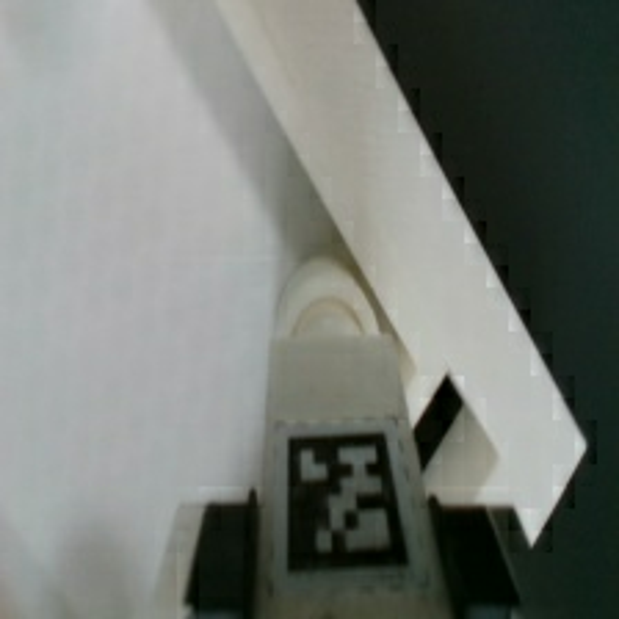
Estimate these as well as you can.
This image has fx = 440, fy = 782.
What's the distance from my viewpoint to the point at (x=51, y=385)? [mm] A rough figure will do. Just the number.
150
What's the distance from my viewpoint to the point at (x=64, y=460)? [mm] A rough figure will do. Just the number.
153
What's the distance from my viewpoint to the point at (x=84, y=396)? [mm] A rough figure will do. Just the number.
151
